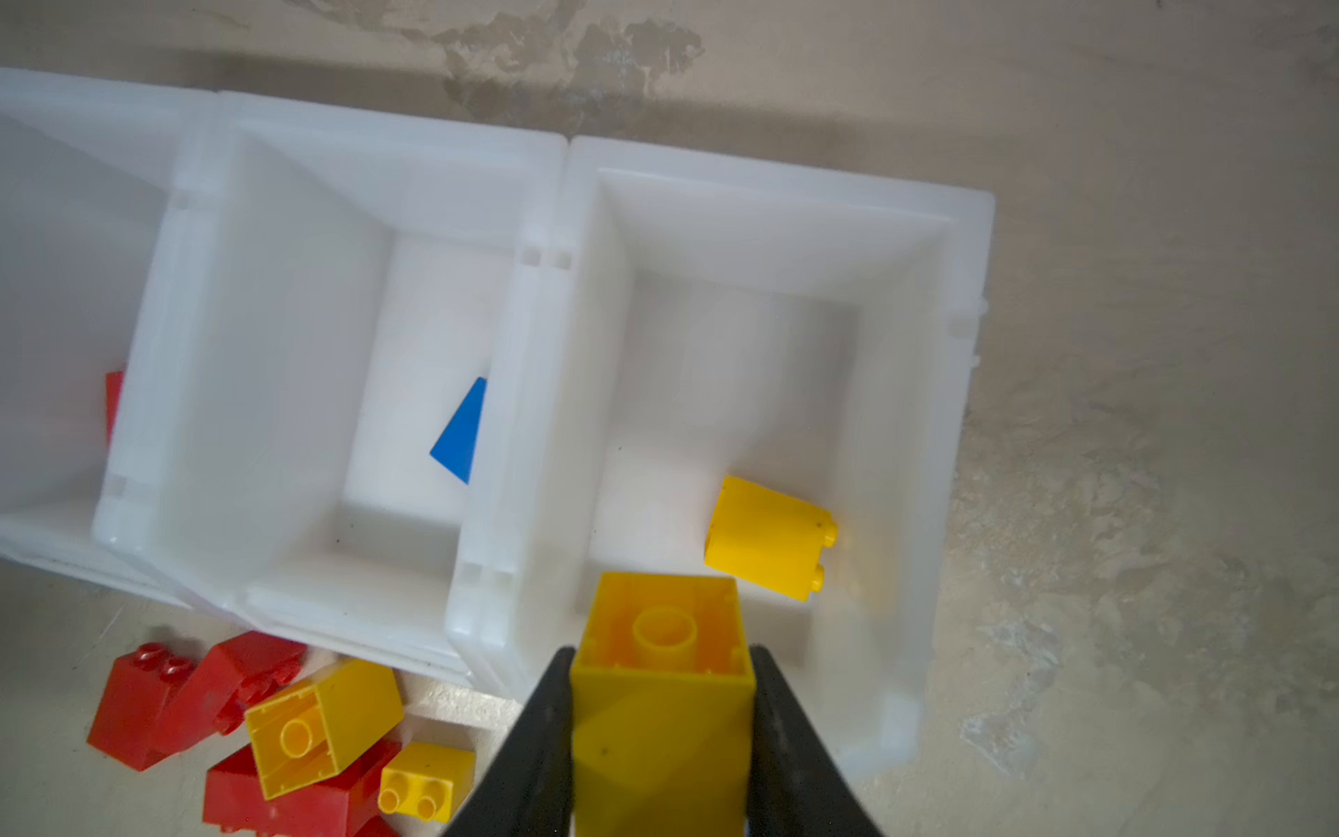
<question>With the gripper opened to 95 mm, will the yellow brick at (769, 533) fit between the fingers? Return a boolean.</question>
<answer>true</answer>
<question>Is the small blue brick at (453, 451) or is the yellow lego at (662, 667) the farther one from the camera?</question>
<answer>the small blue brick</answer>
